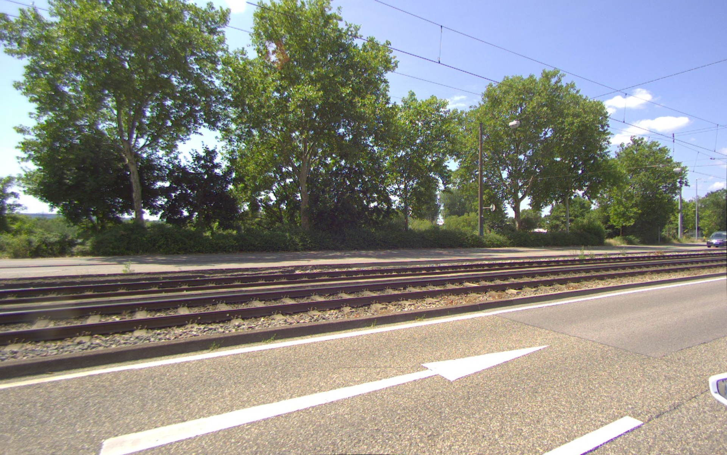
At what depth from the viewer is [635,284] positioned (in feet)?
32.8

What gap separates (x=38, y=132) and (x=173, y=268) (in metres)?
16.1

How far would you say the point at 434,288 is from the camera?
8.34 metres

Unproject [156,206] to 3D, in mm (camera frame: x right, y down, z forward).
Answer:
(-13298, -1448, 23593)

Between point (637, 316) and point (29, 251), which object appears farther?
point (29, 251)

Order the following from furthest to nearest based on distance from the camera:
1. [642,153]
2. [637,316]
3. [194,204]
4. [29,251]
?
[642,153] → [194,204] → [29,251] → [637,316]

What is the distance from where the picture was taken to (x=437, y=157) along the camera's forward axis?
2915 cm

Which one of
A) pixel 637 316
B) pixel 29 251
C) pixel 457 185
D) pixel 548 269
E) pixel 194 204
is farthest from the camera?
pixel 457 185

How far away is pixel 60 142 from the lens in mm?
20330

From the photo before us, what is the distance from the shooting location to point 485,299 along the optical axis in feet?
23.7

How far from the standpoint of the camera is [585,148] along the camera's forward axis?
42067mm

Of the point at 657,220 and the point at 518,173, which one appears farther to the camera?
the point at 657,220

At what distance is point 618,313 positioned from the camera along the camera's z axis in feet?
21.8

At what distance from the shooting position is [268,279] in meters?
10.8

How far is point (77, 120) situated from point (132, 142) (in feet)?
11.2

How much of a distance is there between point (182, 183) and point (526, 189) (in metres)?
36.1

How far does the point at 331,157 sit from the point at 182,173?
19.0 metres

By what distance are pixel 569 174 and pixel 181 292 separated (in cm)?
3987

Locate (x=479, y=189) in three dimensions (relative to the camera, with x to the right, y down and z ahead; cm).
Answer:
(1076, -376, 3549)

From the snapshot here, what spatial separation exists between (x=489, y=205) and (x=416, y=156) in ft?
32.3

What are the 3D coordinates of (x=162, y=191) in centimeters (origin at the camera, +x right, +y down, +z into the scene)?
(-1241, -226, 2268)

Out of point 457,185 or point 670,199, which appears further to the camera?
point 670,199

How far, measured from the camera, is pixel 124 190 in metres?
22.8
